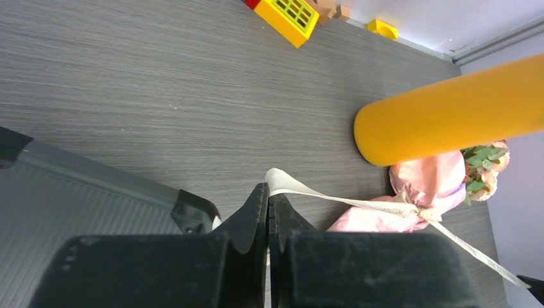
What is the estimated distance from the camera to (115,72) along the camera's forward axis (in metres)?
0.327

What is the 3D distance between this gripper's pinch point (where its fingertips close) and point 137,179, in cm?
13.7

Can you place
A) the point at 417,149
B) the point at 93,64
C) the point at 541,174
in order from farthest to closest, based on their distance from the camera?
the point at 541,174 → the point at 417,149 → the point at 93,64

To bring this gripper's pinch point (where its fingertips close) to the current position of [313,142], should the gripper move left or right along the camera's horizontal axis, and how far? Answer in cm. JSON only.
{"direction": "right", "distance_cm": 7.3}

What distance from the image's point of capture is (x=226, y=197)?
0.370m

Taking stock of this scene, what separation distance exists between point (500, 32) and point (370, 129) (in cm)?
57.0

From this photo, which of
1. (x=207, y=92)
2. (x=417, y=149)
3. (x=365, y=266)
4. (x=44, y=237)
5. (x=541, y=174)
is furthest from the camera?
(x=541, y=174)

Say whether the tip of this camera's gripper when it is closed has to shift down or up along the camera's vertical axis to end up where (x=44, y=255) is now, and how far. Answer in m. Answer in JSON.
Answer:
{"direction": "down", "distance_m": 0.051}

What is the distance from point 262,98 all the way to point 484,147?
47.9 cm

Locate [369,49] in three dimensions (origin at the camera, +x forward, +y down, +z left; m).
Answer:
(0.599, -0.228, -0.212)

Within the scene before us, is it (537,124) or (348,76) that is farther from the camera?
(348,76)

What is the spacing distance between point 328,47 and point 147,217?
45.2 cm

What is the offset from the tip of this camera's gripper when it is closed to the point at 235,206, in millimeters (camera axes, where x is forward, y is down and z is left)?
(225, 52, 46)

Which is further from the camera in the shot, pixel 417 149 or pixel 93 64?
pixel 417 149

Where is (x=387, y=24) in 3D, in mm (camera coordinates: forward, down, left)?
(640, -302, -269)

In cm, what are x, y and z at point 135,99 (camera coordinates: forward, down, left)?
(33.3, -6.7, 16.5)

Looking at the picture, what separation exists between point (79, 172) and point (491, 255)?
908 mm

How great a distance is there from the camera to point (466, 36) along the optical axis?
0.722m

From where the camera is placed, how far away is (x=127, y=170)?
1.032ft

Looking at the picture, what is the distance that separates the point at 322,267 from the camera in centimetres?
3.1

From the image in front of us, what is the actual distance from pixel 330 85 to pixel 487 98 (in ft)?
0.791

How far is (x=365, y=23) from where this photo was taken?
62.2 centimetres

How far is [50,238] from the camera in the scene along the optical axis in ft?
0.628

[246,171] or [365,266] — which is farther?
[246,171]

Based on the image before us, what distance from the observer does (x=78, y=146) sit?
295mm

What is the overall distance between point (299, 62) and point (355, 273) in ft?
1.592

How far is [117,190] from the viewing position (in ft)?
0.715
